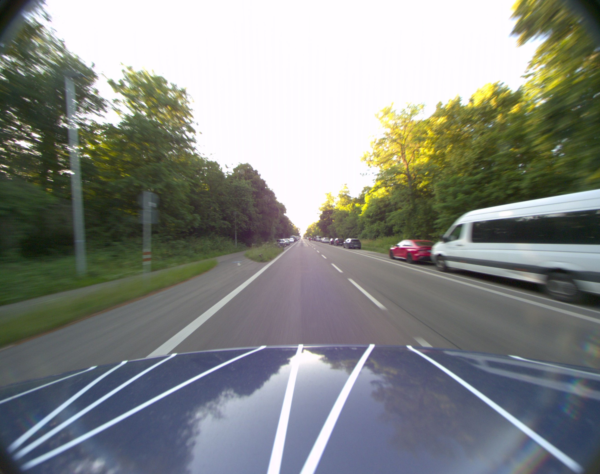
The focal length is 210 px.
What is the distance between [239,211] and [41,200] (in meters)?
20.8

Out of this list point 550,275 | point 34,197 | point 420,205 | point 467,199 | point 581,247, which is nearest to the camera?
point 581,247

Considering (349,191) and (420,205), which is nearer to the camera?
(420,205)

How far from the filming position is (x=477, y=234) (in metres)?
7.61

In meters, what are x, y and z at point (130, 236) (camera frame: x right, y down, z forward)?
(-13.62, -0.23, 16.78)

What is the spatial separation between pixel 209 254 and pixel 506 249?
20.9m

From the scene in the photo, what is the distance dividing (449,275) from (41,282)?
16137 mm

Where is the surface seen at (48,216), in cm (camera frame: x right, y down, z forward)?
(-1181, -108, 984)

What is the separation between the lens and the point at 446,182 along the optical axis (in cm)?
2000

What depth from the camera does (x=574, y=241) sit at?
4826 mm

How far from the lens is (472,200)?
17989mm

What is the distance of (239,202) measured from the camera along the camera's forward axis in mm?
30002

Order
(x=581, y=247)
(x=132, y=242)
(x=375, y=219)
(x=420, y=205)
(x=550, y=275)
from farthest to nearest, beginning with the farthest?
1. (x=375, y=219)
2. (x=420, y=205)
3. (x=132, y=242)
4. (x=550, y=275)
5. (x=581, y=247)

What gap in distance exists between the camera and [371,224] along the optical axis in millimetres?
44205

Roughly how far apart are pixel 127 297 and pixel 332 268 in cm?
815

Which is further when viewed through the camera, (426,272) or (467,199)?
(467,199)

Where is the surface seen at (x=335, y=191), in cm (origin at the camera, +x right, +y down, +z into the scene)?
(1196, -1685, 7353)

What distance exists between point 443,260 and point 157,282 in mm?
11597

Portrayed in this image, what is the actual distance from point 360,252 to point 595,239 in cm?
1789

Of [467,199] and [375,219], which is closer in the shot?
[467,199]

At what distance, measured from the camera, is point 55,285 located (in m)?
7.81

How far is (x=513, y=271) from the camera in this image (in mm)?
6125

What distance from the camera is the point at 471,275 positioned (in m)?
7.72
